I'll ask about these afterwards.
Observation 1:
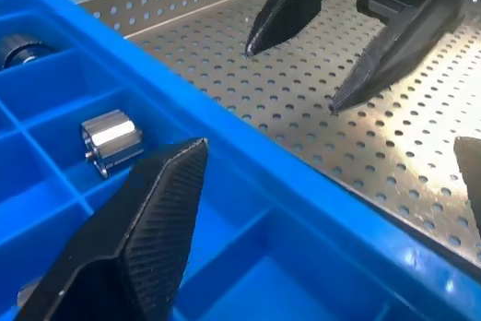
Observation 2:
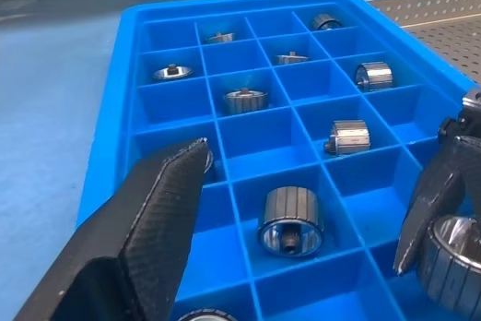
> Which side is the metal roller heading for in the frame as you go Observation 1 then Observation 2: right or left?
Right
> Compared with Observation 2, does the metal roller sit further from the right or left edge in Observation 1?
Right
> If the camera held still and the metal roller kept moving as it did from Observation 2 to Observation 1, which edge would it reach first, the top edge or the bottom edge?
The top edge
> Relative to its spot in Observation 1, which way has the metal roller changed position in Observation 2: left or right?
Right
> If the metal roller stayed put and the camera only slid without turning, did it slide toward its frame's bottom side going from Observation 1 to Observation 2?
No
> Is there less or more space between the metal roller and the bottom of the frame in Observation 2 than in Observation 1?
Less
